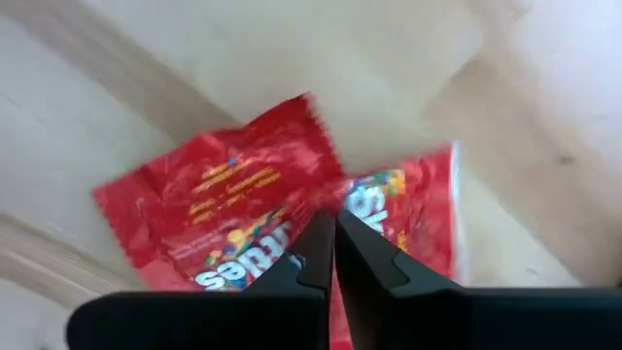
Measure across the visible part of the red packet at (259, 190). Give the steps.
Real span ≈ 8.3 cm
Opposite edges: (130, 259), (332, 152)
Apparent span = √((332 - 130)² + (259 - 152)²) = 229 px
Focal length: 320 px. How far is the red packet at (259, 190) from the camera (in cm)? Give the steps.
Distance = focal length × real span / apparent span = 320 × 8.3 / 229 = 11.6 cm
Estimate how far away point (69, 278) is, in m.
0.119
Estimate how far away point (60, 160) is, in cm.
10.7
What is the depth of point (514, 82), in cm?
12.3
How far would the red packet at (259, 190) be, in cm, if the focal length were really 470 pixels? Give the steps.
Distance = focal length × real span / apparent span = 470 × 8.3 / 229 = 17.0 cm
